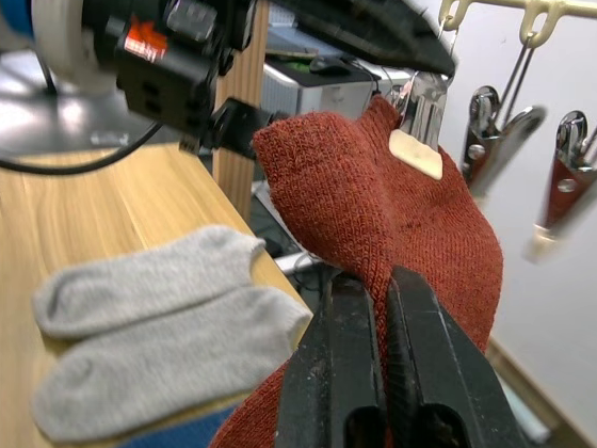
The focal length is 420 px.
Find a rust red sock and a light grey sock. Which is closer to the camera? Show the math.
Rust red sock: pixel (360, 209), depth ~ 9.2 cm
Light grey sock: pixel (91, 299), depth ~ 31.9 cm
Comparison: 9.2 < 31.9
Closer to the camera: rust red sock
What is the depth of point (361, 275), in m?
0.088
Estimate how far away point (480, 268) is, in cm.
13.1
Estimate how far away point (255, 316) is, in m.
0.336
